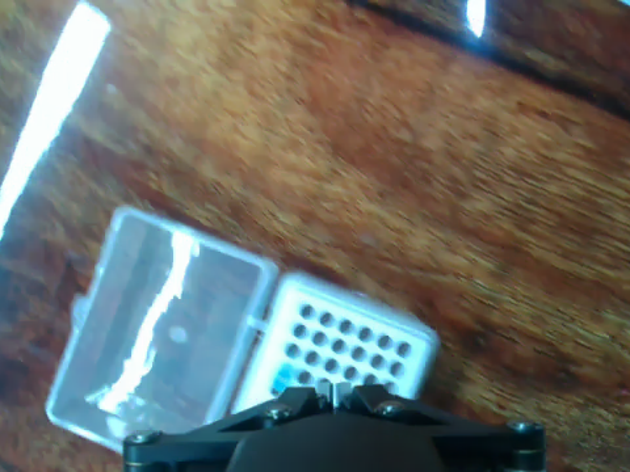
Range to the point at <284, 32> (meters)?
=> 0.343 m, roughly.
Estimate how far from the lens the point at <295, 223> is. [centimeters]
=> It's 34.7 cm away.
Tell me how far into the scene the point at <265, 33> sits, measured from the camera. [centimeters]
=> Somewhere near 34.4 cm.
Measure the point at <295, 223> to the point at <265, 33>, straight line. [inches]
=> Roughly 4.4 in in a straight line.
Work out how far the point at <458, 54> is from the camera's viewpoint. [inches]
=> Close to 13.4 in.
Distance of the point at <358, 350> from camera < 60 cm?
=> Yes.
